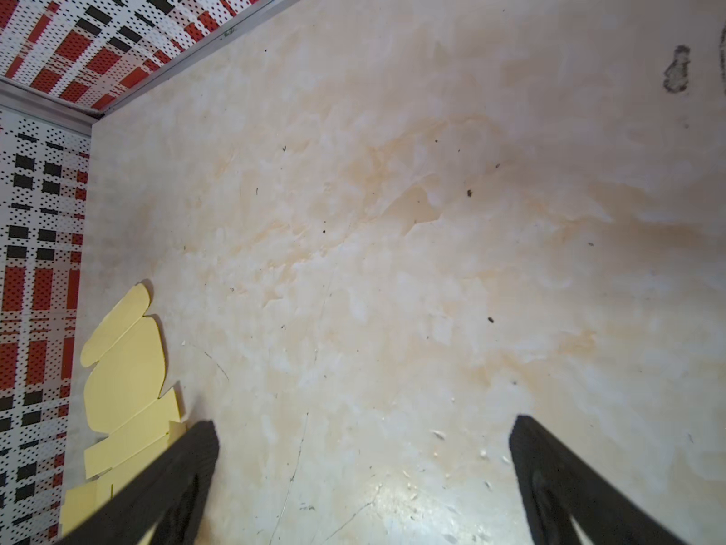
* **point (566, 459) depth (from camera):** 7.1 cm
